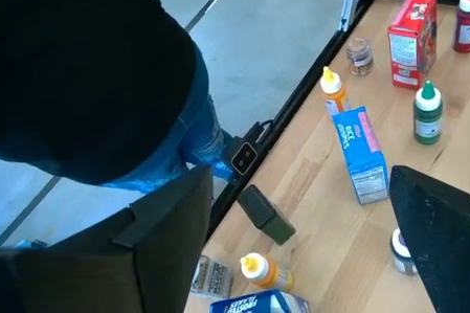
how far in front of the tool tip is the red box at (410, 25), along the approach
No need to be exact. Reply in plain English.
For the fingertips to be even with the red box at (410, 25), the arm must advance 36 centimetres.
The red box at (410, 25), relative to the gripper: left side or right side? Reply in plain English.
To reach the red box at (410, 25), the hand has to go right.
